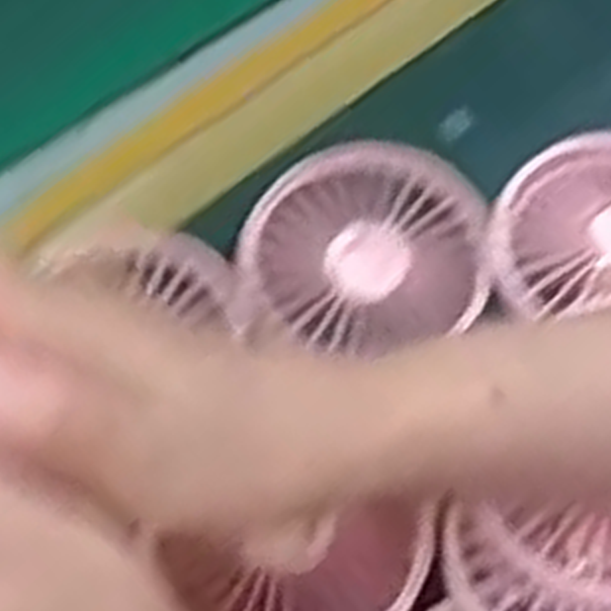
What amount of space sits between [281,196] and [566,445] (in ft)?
0.64

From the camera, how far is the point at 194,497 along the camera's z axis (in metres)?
0.33

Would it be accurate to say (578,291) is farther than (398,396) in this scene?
Yes

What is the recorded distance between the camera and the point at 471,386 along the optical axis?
0.35 metres

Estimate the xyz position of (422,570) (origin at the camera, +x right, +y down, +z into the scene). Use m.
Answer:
(0.035, 0.080, 0.439)

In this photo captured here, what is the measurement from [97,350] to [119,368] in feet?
0.04

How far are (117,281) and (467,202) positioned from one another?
130 millimetres

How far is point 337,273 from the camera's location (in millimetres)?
517

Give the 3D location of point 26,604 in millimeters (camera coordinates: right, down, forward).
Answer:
(-59, 63, 316)

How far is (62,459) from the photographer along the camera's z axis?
31.5cm

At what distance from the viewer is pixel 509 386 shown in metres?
0.36

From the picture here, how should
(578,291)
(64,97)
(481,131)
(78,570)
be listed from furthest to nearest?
(64,97) > (481,131) > (578,291) > (78,570)

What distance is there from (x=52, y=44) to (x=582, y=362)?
1.553 ft

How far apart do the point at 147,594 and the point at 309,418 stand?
0.176 feet

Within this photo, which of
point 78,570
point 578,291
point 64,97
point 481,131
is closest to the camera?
point 78,570

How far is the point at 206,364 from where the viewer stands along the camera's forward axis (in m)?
0.34

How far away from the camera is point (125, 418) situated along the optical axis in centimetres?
32.1

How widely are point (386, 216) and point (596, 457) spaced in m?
0.18

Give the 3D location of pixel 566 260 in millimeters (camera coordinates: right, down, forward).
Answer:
(92, -16, 505)

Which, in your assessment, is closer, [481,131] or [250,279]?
[250,279]

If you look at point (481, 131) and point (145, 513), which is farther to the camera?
point (481, 131)

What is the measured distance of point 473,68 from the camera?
0.59m

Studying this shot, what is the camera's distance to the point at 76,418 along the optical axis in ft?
1.03
